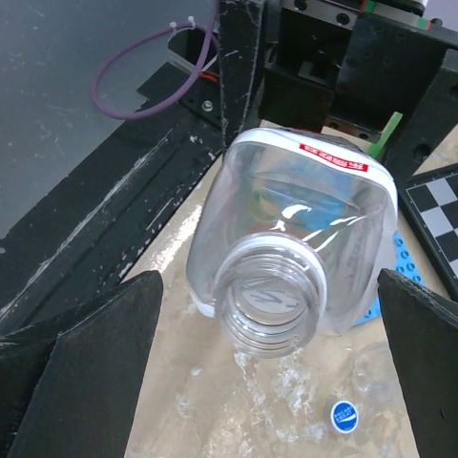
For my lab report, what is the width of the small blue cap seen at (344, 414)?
Approx. 2.8 centimetres.

